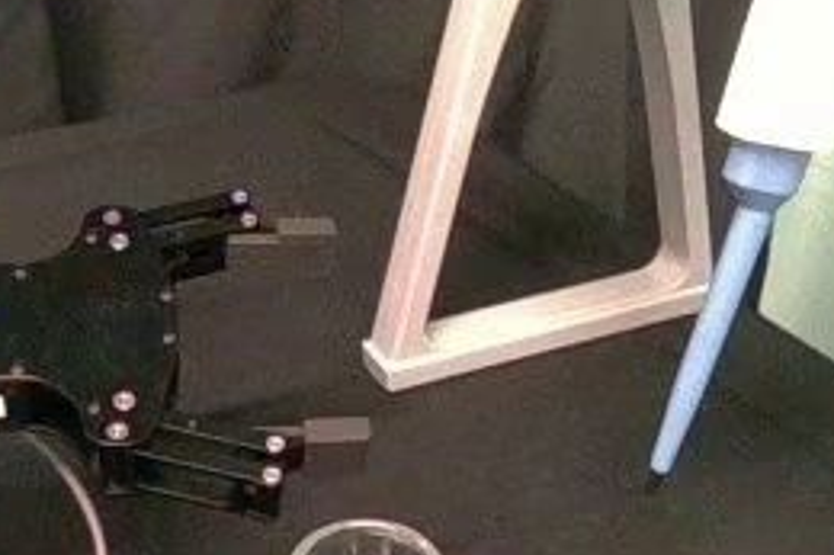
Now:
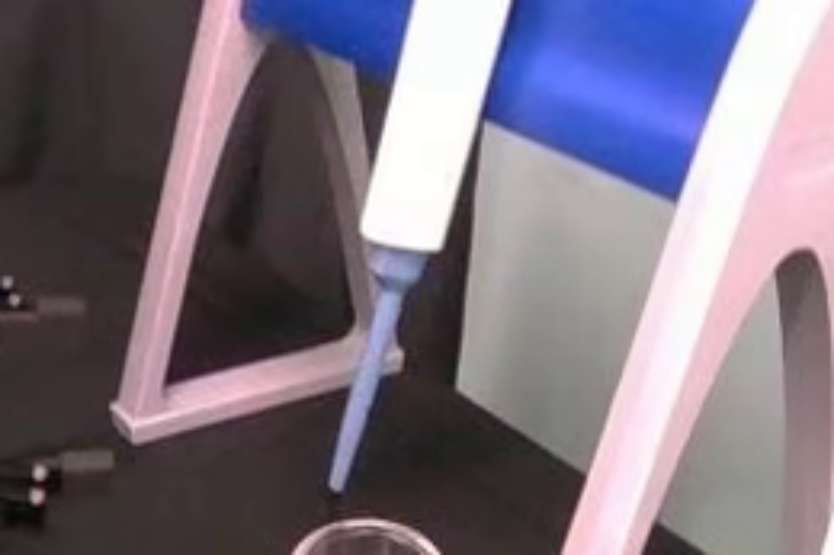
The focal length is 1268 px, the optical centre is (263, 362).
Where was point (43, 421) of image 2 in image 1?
[284, 365]
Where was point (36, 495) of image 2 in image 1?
[270, 473]
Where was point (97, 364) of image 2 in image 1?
[349, 296]
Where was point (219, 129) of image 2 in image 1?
[507, 0]
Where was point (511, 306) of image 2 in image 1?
[832, 224]
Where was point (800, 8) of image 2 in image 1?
out of view
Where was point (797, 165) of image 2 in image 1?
out of view
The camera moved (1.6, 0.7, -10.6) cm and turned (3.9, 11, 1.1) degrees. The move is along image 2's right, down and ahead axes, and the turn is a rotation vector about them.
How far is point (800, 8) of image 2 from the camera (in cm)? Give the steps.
Match in image 1: out of view, so can't triangulate
Depth: about 32.9 cm
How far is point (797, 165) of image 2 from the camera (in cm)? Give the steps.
Match in image 1: out of view, so can't triangulate
Depth: about 34.8 cm
